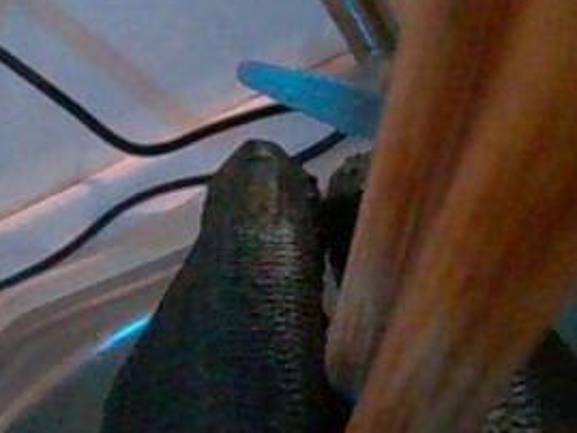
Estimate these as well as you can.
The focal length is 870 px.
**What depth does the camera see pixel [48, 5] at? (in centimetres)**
43.7

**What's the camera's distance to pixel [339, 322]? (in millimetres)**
65

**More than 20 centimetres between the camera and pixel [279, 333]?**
No

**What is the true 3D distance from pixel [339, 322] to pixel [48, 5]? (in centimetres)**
41.1

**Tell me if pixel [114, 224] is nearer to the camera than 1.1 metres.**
Yes

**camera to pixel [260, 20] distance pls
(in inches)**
16.8

